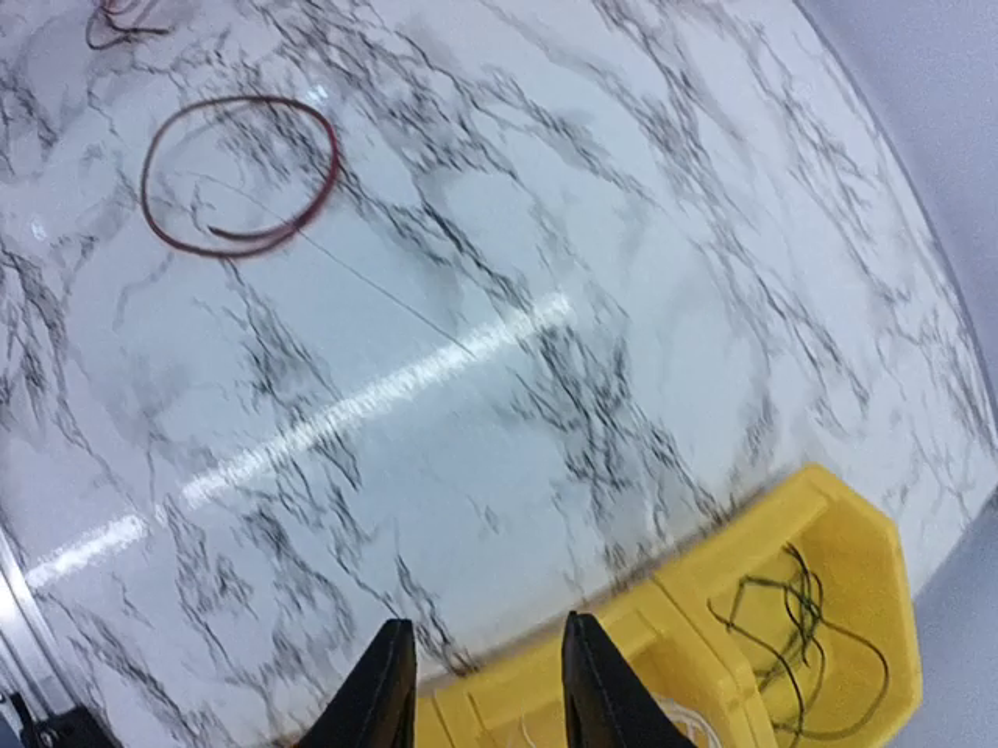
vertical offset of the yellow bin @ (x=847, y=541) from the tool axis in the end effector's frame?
10.5cm down.
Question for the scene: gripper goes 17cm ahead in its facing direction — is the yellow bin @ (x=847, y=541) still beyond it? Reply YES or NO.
NO.
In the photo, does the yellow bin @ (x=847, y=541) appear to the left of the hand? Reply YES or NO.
NO.
